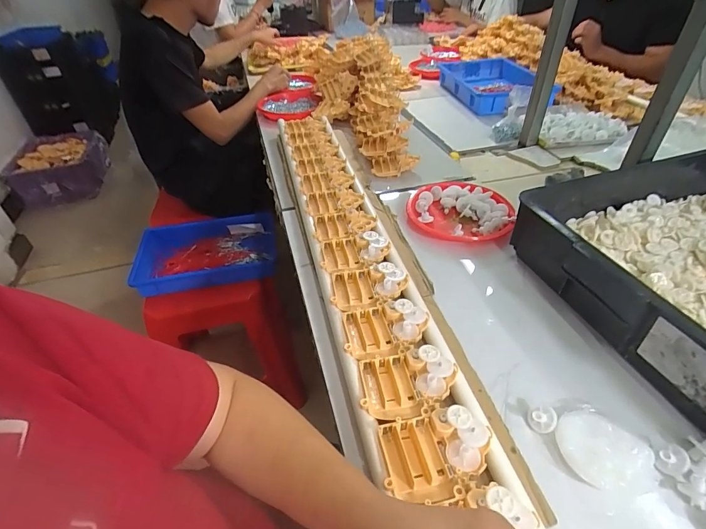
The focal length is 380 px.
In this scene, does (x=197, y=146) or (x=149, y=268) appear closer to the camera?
(x=149, y=268)

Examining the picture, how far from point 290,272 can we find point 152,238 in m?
0.446

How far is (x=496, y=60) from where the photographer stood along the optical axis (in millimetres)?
1338

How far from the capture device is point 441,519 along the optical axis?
0.228 metres

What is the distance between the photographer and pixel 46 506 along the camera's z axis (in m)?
0.163

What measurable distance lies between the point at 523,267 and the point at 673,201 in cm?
30.5

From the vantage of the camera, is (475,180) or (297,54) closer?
(475,180)

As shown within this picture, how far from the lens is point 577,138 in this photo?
90.9cm

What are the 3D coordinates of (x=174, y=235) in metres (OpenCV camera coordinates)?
(-0.542, -0.087, 1.163)

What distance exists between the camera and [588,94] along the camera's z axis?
1.052 meters

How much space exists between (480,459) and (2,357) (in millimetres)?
340

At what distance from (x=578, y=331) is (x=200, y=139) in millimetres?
1145

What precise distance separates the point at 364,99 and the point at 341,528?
0.944m

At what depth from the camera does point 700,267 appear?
0.517 m

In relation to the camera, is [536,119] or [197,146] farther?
[197,146]

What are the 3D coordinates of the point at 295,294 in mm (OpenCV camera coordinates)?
(-206, 110, 1377)

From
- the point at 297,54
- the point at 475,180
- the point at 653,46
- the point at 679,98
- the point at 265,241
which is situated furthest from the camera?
the point at 297,54

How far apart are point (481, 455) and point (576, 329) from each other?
24.4 centimetres

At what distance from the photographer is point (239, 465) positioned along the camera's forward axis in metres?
0.310

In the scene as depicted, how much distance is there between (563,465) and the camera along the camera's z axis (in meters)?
0.365

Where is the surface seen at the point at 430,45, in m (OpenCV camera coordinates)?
(0.384, -1.088, 1.901)

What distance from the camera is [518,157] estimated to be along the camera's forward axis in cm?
88.5

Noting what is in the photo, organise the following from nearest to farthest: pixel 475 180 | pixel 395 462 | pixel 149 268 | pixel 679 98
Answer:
pixel 395 462 → pixel 679 98 → pixel 475 180 → pixel 149 268
